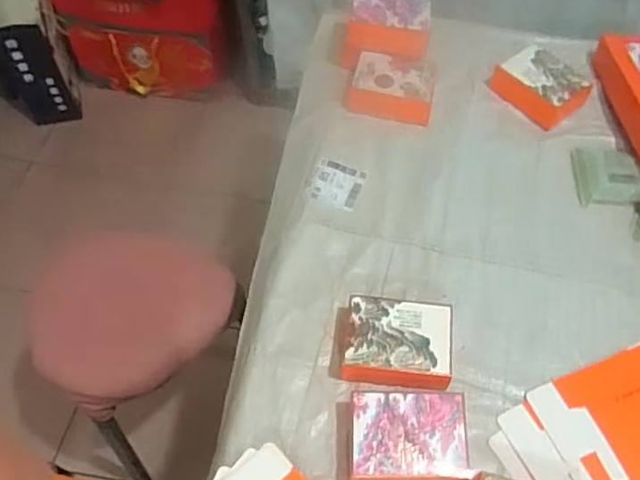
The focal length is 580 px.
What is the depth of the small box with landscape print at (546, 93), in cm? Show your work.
Edges: (507, 58), (576, 111)
Actual size ≈ 14.4 cm
Size in the image = sqrt((576 - 507)^2 + (111 - 58)^2) = 87 px
Distance = focal length * actual size / size in the image = 580 * 14.4 / 87 = 96.0 cm
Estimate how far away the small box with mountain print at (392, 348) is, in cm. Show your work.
Edges: (335, 343), (452, 343)
Actual size ≈ 14.5 cm
Size in the image = 452 - 335 = 117 px
Distance = focal length * actual size / size in the image = 580 * 14.5 / 117 = 71.9 cm
